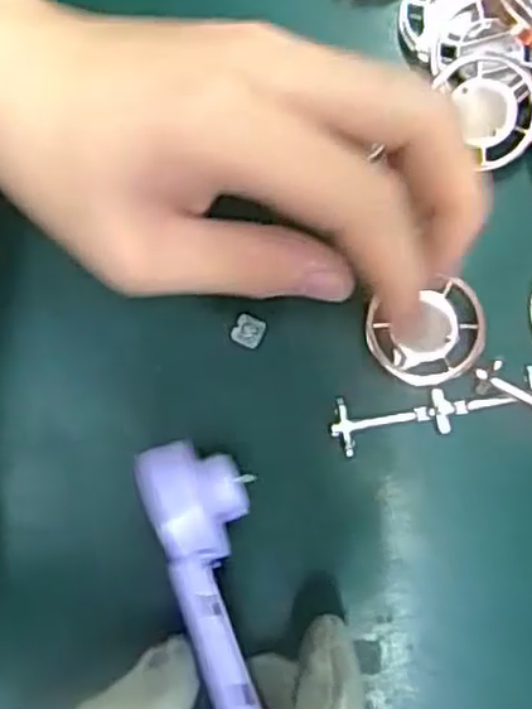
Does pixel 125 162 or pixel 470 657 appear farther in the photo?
pixel 470 657

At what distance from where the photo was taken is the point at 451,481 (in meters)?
0.279

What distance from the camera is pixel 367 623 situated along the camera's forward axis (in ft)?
0.888

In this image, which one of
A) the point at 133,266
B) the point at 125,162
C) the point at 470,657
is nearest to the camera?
the point at 125,162

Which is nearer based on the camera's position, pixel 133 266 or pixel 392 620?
pixel 133 266

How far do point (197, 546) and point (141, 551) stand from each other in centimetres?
4.5

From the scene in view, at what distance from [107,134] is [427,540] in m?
0.162

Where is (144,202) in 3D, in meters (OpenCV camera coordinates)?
(-0.031, -0.039, 0.213)

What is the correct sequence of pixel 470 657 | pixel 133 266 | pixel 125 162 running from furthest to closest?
1. pixel 470 657
2. pixel 133 266
3. pixel 125 162

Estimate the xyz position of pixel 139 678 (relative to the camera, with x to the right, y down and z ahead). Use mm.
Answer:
(-36, 91, 243)

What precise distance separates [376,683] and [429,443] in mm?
77

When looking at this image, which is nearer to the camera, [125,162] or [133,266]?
[125,162]

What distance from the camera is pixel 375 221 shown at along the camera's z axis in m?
0.202

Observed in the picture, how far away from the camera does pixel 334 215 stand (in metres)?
0.203

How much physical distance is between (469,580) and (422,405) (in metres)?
0.058

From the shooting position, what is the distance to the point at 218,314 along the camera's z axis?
0.288 meters

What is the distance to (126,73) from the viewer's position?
209mm

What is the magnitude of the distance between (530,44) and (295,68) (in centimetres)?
11.9

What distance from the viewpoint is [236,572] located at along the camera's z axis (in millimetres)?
277

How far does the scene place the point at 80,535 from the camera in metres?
0.286

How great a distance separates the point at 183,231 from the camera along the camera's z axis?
22.3 centimetres

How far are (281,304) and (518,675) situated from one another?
0.458 ft

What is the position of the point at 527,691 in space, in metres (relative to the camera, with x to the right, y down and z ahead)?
(0.081, 0.104, 0.265)
